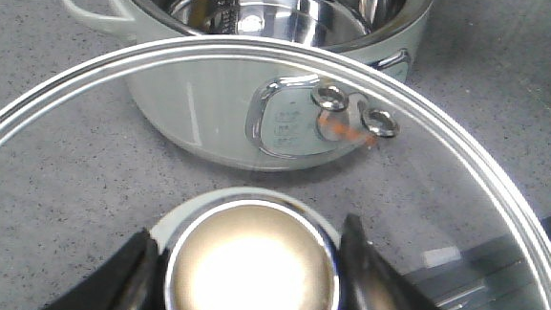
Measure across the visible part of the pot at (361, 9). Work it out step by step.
Real span ~ 23.1 cm
Edge pixels: (75, 18), (426, 18)
Apparent span = 426 - 75 = 351 px
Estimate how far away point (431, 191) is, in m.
0.390
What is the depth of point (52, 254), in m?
0.334
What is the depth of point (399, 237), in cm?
36.1
